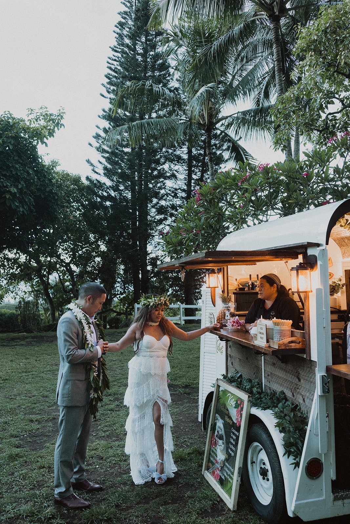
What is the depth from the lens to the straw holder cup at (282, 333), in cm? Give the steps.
Opposite edges: (273, 334), (291, 334)
True size across the line of sight ≈ 14.9 cm
Size in the image = 291 - 273 = 18 px
Focal length ≈ 400 px
Distance from the camera = focal length · true size / size in the image = 400 · 14.9 / 18 = 331.1 cm
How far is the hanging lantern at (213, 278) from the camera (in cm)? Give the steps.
Opposite edges: (212, 268), (212, 288)
True size across the line of sight ≈ 26.6 cm
Size in the image = 288 - 268 = 20 px
Distance from the camera = focal length · true size / size in the image = 400 · 26.6 / 20 = 532.0 cm
